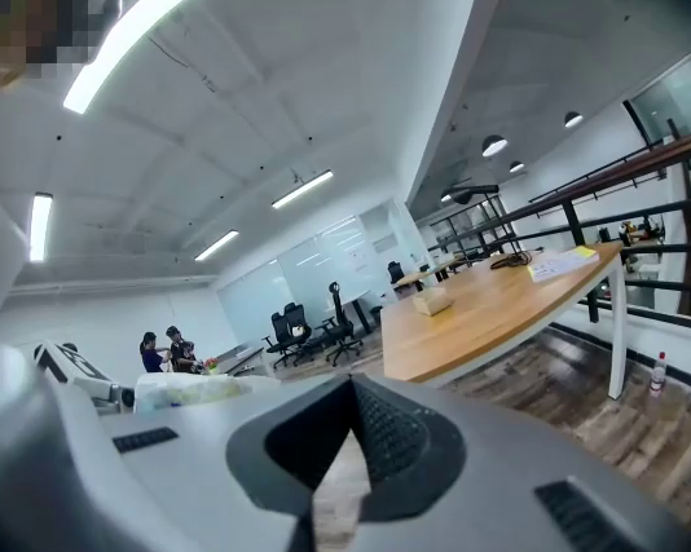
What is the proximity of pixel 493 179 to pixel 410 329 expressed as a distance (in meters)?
7.28

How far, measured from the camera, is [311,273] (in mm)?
4508

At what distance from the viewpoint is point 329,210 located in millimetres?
4390

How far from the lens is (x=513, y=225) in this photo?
6.39 metres

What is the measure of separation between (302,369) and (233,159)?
3.91 metres

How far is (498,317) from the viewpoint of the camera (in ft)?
1.65

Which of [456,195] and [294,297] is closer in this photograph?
[456,195]

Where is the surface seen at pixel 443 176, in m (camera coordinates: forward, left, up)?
(5.640, -3.189, 3.281)

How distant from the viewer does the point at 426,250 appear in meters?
4.07

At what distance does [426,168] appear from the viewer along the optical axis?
8.813ft

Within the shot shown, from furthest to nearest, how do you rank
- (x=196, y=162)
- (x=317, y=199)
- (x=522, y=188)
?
(x=522, y=188) → (x=317, y=199) → (x=196, y=162)

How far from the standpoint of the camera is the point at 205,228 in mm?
3855

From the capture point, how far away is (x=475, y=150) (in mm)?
4941

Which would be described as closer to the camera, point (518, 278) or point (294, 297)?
point (518, 278)

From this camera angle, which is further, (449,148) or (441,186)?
(441,186)

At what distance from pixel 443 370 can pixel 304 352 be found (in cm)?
390.8

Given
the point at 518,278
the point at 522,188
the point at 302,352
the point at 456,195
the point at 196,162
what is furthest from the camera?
the point at 522,188

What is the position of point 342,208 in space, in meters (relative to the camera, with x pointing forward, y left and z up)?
(4.337, 0.075, 1.535)

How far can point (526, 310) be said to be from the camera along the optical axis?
0.44 meters

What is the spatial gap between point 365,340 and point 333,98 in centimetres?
407.9

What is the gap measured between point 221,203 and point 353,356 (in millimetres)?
4041

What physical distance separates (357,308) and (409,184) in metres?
2.55

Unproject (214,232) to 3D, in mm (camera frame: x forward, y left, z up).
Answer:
(4255, 3221, 1084)
